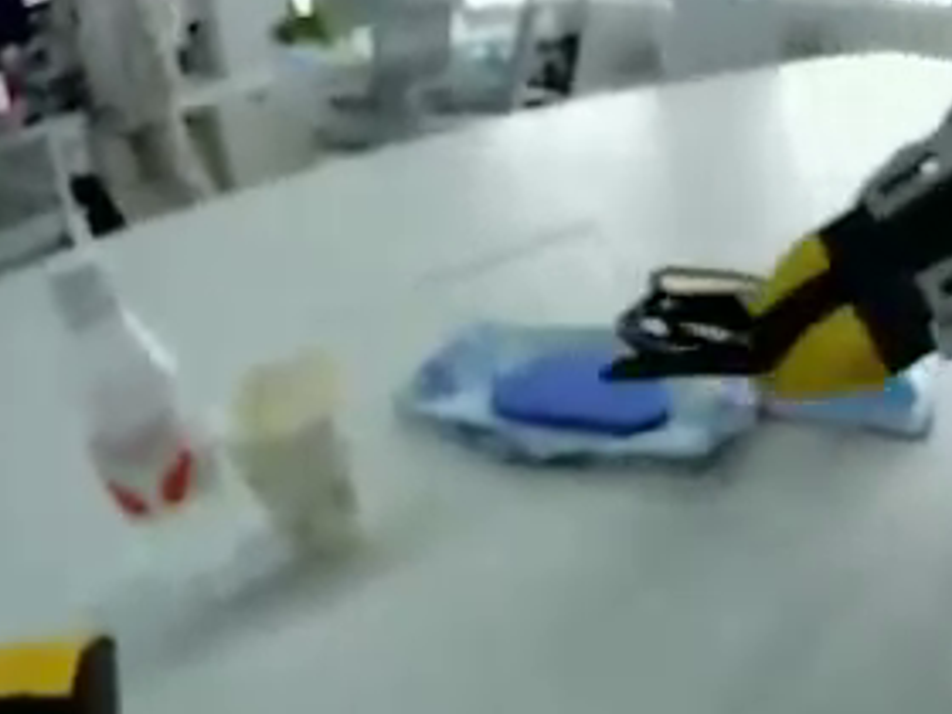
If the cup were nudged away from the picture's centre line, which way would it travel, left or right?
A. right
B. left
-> B. left
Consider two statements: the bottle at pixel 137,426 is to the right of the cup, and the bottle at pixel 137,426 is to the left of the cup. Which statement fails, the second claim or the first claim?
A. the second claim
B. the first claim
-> B. the first claim
